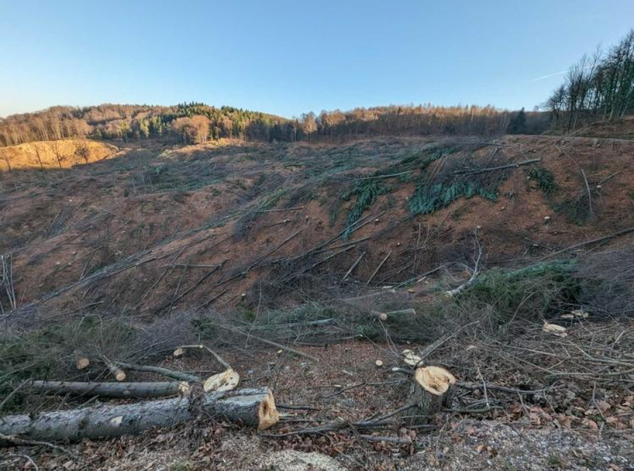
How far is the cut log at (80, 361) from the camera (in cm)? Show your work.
Edge pixels: (78, 350), (82, 369)
True size ≈ 27.8 cm
Size in the image = √((82 - 78)² + (369 - 350)²) = 19 px
Focal length ≈ 290 px
Depth = focal length × true size / size in the image = 290 × 27.8 / 19 = 424.3 cm
